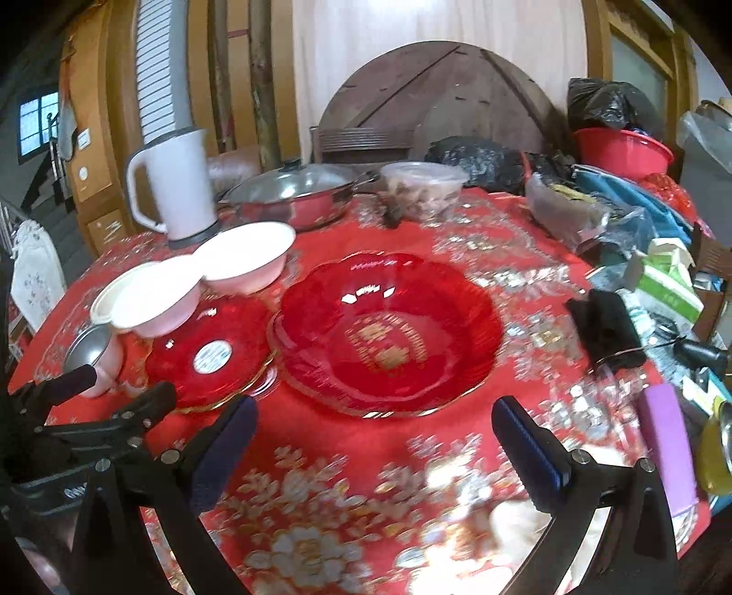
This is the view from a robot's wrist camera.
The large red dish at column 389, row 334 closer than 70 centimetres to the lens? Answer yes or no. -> Yes.
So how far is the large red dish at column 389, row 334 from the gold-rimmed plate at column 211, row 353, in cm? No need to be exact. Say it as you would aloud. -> Nineteen centimetres.
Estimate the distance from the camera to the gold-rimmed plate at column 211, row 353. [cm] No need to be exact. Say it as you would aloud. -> Twenty-seven centimetres.
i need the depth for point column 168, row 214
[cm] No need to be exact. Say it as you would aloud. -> Forty-four centimetres.
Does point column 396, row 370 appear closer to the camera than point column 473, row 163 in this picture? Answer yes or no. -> Yes.
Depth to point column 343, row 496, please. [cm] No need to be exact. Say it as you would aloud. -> Seventeen centimetres.
